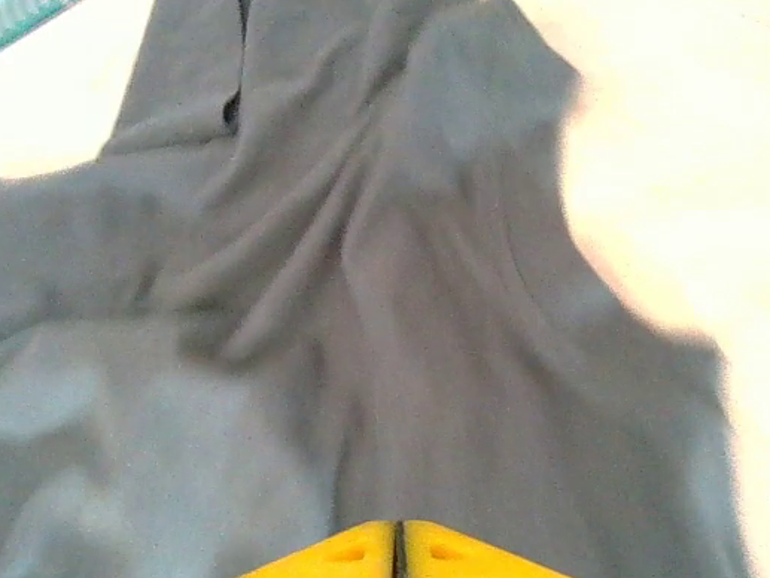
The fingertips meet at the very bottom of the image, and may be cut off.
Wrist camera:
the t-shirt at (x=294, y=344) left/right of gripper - Left
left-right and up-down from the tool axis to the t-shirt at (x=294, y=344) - Left: 0.050 meters; down: 0.062 meters
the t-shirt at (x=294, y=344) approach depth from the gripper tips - 0.190 meters
